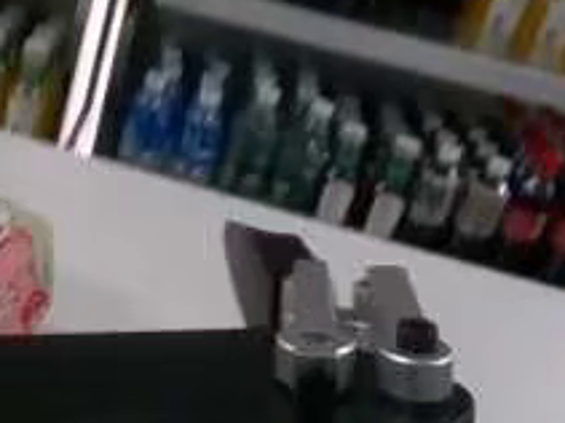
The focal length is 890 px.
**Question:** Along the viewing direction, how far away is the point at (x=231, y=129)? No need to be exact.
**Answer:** 1.3 m

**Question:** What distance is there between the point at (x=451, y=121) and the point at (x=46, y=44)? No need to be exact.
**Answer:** 0.7 m

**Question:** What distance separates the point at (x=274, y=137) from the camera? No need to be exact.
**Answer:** 1.3 m

